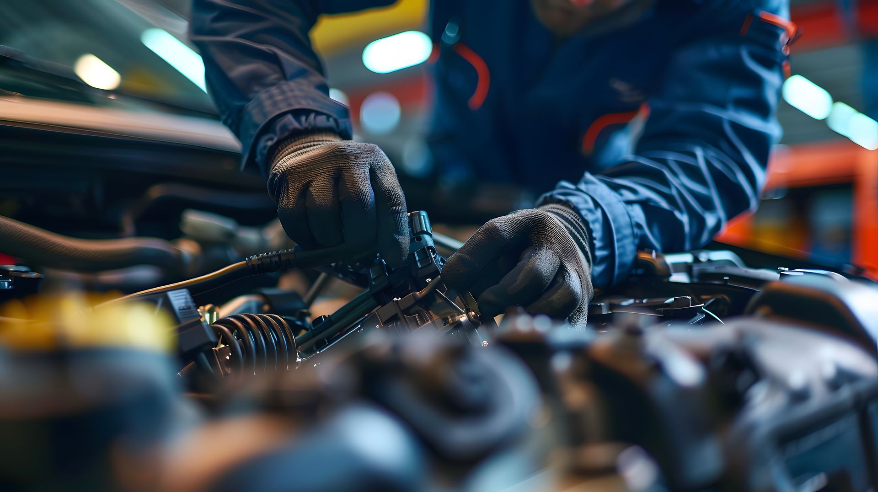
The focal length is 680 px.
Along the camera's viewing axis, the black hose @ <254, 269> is 55.8 centimetres out.
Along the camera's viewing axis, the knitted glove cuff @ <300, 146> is 64.2 centimetres out.
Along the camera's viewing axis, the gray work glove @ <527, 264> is 52.5 centimetres out.
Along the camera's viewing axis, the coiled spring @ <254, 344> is 48.4 centimetres out.
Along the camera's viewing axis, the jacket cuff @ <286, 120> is 66.0 centimetres out.
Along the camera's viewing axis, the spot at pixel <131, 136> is 75.1 centimetres out.
